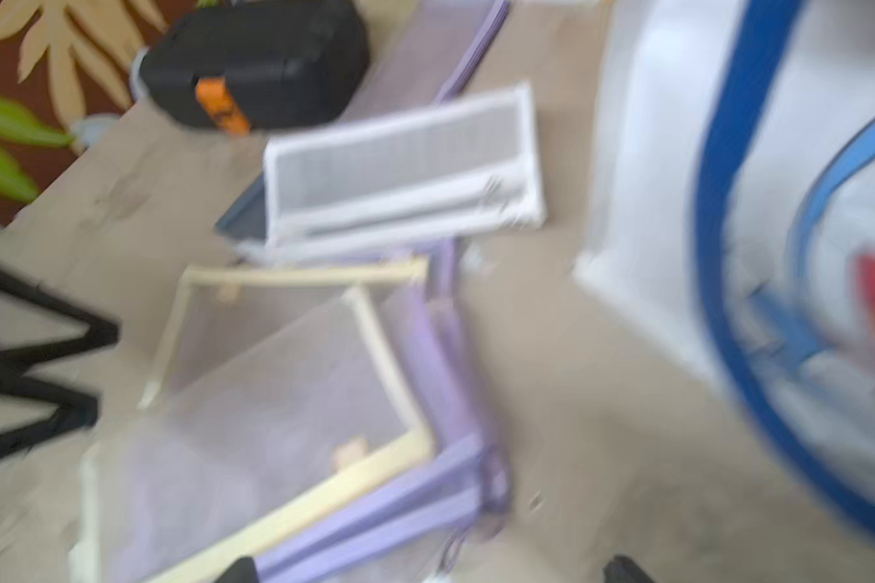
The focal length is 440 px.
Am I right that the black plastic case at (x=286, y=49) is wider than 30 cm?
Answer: no
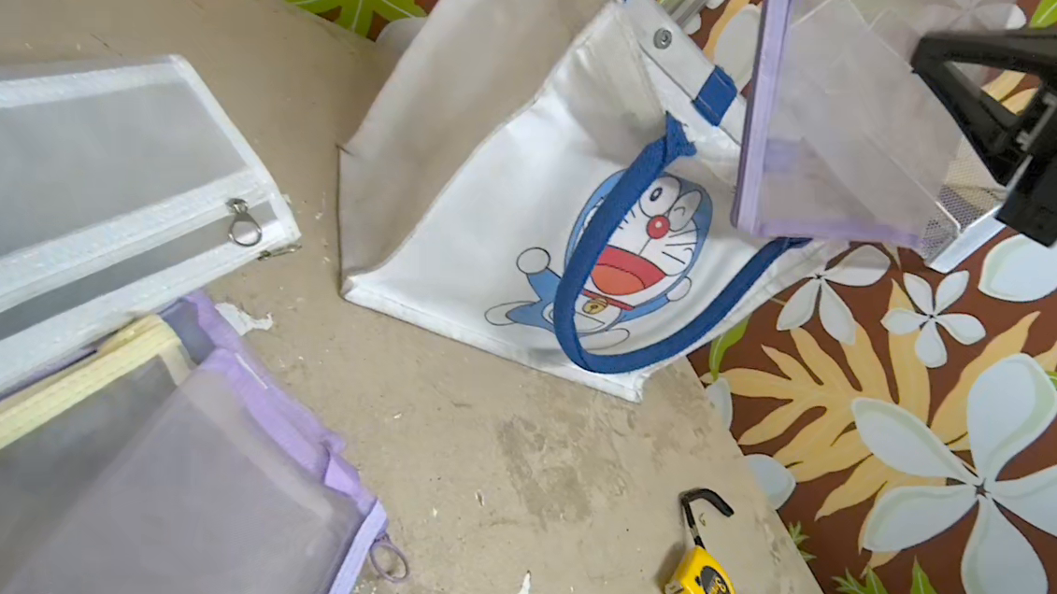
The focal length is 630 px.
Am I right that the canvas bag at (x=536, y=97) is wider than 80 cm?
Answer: no
